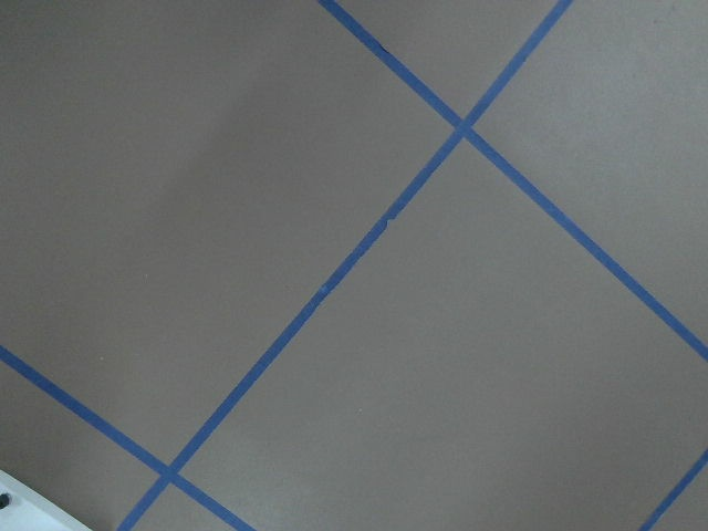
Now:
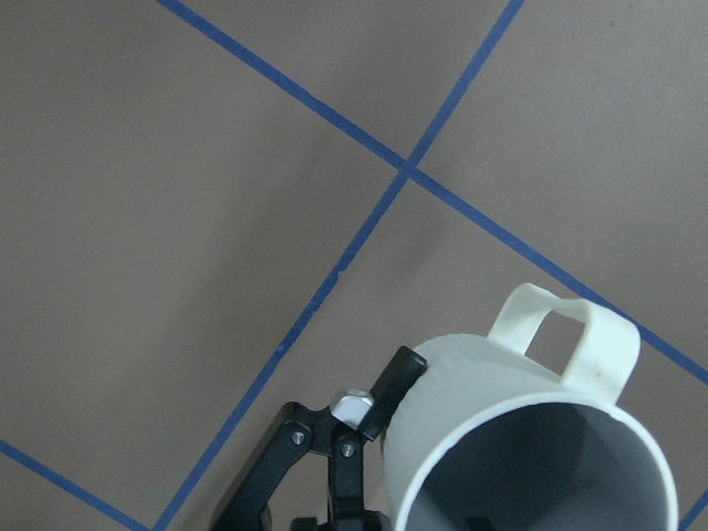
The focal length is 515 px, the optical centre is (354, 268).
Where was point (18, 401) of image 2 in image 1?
[43, 320]
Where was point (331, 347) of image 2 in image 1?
[372, 294]
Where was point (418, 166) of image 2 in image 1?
[473, 127]
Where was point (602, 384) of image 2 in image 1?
out of view
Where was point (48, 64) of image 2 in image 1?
out of view
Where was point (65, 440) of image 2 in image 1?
[89, 366]
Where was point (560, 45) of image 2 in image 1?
[610, 33]
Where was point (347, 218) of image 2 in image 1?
[402, 169]
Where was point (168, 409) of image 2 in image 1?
[202, 342]
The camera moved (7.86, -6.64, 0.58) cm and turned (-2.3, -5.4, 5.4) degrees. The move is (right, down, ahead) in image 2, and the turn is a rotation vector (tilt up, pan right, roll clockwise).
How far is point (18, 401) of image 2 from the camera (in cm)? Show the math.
In image 1: (43, 320)
Lens distortion: small
Without the rotation = (43, 320) rotated by (2.3, 5.4, -5.4) degrees = (112, 322)
Parallax in x = 112 - 18 = 94 px
Pixels from centre = 112 - 354 = -242 px
Depth = (focal length × move right - pixels from centre × move ahead) / parallax = (515 × 7.86 - (-242) × 0.58) / 94 = (4047.9 - (-140.36)) / 94 = 4188.26 / 94 = 44.6 cm
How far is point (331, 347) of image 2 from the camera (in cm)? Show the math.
In image 1: (372, 294)
Lens distortion: small
Without the rotation = (372, 294) rotated by (2.3, 5.4, -5.4) degrees = (422, 269)
Parallax in x = 422 - 331 = 91 px
Pixels from centre = 422 - 354 = 68 px
Depth = (focal length × move right - pixels from centre × move ahead) / parallax = (515 × 7.86 - 68 × 0.58) / 91 = (4047.9 - 39.44) / 91 = 4008.46 / 91 = 44.0 cm
